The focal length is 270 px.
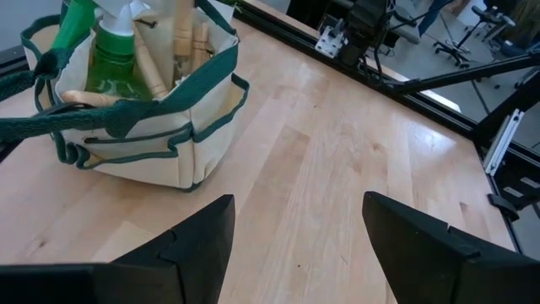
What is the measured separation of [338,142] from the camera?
45.6 centimetres

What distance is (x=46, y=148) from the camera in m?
0.276

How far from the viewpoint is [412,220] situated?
3.09 inches

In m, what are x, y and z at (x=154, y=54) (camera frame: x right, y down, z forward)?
(-0.125, -0.107, 0.289)

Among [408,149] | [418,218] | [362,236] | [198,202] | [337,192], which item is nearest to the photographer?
[418,218]

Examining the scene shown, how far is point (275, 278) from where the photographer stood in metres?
0.270

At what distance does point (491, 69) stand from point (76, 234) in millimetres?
732

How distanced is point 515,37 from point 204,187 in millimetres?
5017

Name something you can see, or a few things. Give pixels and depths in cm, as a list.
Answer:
- green spray bottle [107, 51]: 23.8 cm

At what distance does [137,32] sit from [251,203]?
21.8cm

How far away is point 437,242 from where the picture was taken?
0.066 meters

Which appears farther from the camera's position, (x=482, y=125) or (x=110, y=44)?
(x=482, y=125)

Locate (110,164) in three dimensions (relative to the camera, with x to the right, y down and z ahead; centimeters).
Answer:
(-12.1, 0.7, 20.4)

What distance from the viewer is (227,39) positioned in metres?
0.260

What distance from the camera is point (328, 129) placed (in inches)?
18.53

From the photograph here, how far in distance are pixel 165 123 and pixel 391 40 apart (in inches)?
34.58

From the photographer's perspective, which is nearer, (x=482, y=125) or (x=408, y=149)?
(x=408, y=149)

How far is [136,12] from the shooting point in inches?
9.65
